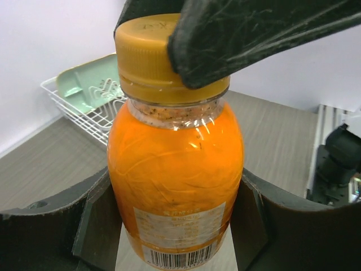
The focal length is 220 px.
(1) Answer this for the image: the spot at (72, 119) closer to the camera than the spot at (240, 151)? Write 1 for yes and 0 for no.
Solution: 0
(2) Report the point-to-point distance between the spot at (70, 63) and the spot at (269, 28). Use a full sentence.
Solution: The distance of the spot at (70, 63) from the spot at (269, 28) is about 76.9 cm.
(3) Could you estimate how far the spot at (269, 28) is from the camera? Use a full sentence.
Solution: The camera is separated from the spot at (269, 28) by 5.8 cm.
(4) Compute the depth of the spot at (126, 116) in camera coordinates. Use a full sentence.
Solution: The spot at (126, 116) sits 8.8 cm from the camera.
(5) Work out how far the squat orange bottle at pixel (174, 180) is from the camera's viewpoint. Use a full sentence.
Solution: From the lens, the squat orange bottle at pixel (174, 180) is about 8.1 cm away.
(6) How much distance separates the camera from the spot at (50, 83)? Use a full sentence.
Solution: The range from the camera to the spot at (50, 83) is 64.0 cm.
